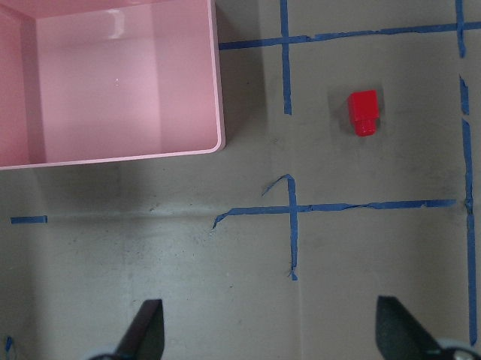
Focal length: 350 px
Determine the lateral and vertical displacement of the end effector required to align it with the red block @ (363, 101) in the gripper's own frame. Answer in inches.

Right 5.7 inches and up 5.0 inches.

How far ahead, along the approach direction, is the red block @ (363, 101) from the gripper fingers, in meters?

0.308 meters.

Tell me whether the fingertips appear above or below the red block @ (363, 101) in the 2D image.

Below.

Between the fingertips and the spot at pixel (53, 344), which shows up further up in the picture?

The fingertips.

